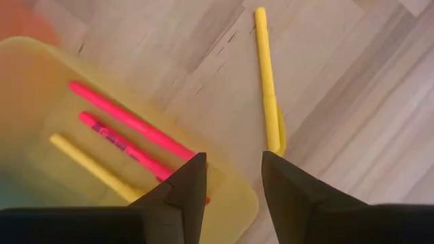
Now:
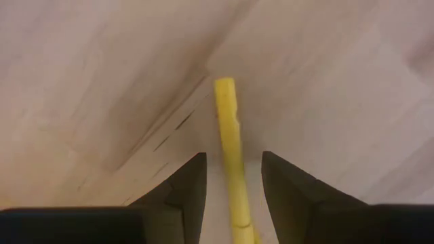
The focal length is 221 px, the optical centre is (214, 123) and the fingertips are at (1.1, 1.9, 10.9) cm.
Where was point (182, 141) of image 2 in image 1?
[231, 50]
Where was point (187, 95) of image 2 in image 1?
[234, 21]
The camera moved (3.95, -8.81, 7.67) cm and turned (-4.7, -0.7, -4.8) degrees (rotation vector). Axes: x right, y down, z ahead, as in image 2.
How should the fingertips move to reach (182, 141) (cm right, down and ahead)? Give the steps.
Same point in image 1: (231, 50)
Lens distortion: small
Corrected for the turn = (231, 50) rotated by (4.7, 0.7, 4.8) degrees = (241, 31)
Parallax in y = 31 - 141 = -110 px
Pixels from centre = 31 - 123 = -92 px
Depth = (focal length · move down - pixels from centre · move ahead) / parallax = (221 · (-8.81) - (-92) · 7.67) / (-110) = (-1947.01 - (-705.64)) / (-110) = -1241.37 / (-110) = 11.3 cm
Right of the camera = (x - centre x) · depth / focal length = (182 - 214) · 11.3 / 221 = -1.6 cm
Down from the camera = (y - centre y) · depth / focal length = (141 - 123) · 11.3 / 221 = 0.9 cm
From the fingertips = (right, down, depth) - fingertips = (-1.6, 0.9, 11.3) - (1.1, 1.9, 10.9) = (-2.7, -1.0, 0.4) cm
Between the fingers? maybe
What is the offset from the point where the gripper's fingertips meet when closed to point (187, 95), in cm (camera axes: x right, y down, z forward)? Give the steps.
Same point in image 1: (234, 21)
Lens distortion: small
Corrected for the turn = (234, 21) rotated by (4.7, 0.7, 4.8) degrees = (247, 0)
Parallax in y = 0 - 95 = -95 px
Pixels from centre = 0 - 123 = -123 px
Depth = (focal length · move down - pixels from centre · move ahead) / parallax = (221 · (-8.81) - (-123) · 7.67) / (-95) = (-1947.01 - (-943.41)) / (-95) = -1003.6 / (-95) = 10.6 cm
Right of the camera = (x - centre x) · depth / focal length = (187 - 214) · 10.6 / 221 = -1.3 cm
Down from the camera = (y - centre y) · depth / focal length = (95 - 123) · 10.6 / 221 = -1.3 cm
From the fingertips = (right, down, depth) - fingertips = (-1.3, -1.3, 10.6) - (1.1, 1.9, 10.9) = (-2.4, -3.2, -0.3) cm
Between the fingers? no
